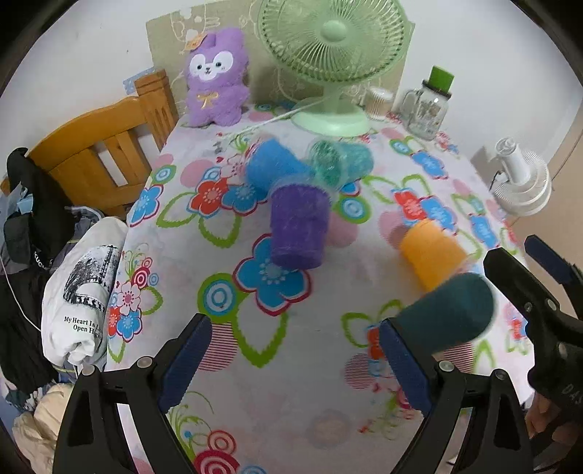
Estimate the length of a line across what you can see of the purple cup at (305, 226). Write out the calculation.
True size ≈ 5.8 cm
Edge pixels: (270, 226), (328, 226)
Size in pixels = 328 - 270 = 58 px
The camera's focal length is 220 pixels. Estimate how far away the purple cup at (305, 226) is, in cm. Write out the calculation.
Depth = focal length · true size / size in pixels = 220 · 5.8 / 58 = 22.0 cm
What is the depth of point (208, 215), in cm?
28.3
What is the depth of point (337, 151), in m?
0.25
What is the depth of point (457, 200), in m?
0.32
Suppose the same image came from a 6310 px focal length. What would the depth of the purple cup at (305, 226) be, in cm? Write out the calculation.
Depth = focal length · true size / size in pixels = 6310 · 5.8 / 58 = 631.0 cm
